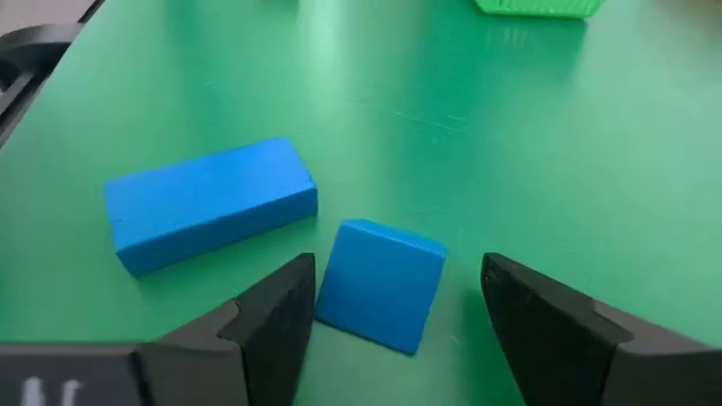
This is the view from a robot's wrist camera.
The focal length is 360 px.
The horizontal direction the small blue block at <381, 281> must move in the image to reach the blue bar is left.
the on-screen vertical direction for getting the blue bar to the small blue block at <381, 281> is down
